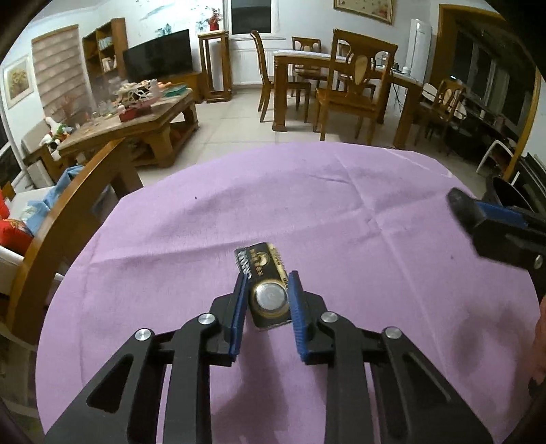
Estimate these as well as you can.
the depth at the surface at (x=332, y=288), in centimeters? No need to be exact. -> Around 13 centimeters
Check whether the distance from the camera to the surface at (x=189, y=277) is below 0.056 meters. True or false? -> False
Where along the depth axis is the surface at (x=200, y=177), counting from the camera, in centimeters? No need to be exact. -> Around 21 centimeters
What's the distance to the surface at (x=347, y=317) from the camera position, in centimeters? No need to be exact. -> Around 12 centimeters
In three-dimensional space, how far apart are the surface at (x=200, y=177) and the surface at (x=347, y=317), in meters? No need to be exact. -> Around 0.19 meters
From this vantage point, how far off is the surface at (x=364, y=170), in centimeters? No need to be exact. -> Around 22 centimeters
